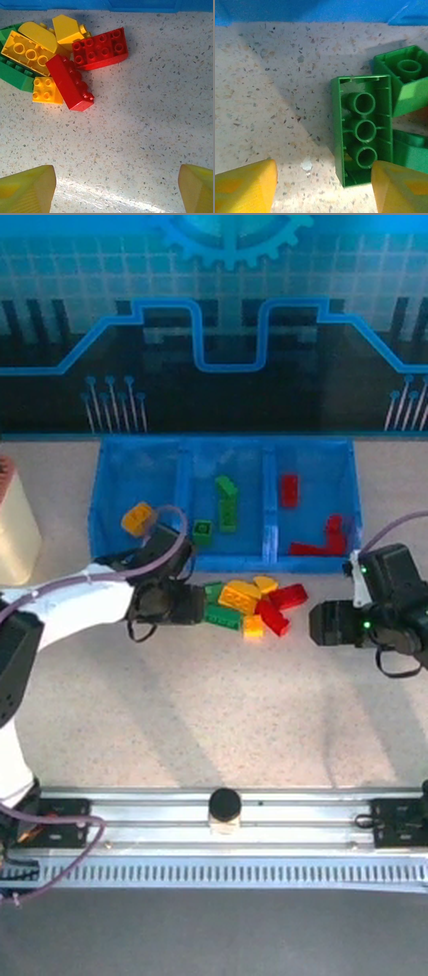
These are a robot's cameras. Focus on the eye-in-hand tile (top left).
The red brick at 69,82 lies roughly 0.124 m from the fingertips.
